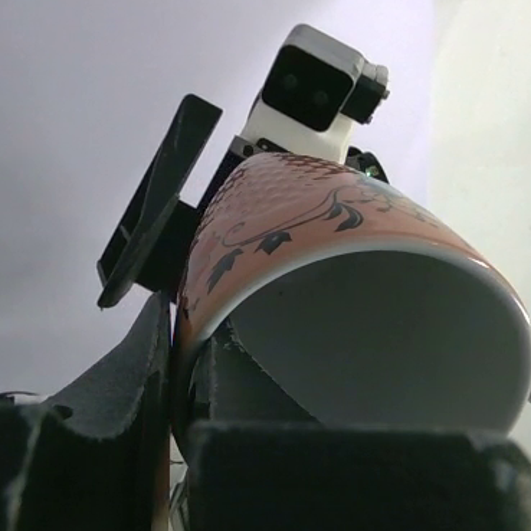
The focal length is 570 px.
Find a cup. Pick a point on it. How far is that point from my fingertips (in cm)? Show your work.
Where the fingertips would meet: at (194, 308), depth ≈ 14.9 cm
Cup: at (380, 320), depth ≈ 16.8 cm
Forward = object depth − fingertip depth = 16.8 − 14.9 = 1.9 cm
Right of the fingertips ≈ 5.5 cm
Down from the fingertips ≈ 0.6 cm
Straight-line distance = √(forward² + right² + down²) = √(1.9² + 5.5² + 0.6²) = 5.8 cm
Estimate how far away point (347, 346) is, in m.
0.17
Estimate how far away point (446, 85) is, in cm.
89.3
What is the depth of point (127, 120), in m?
0.81
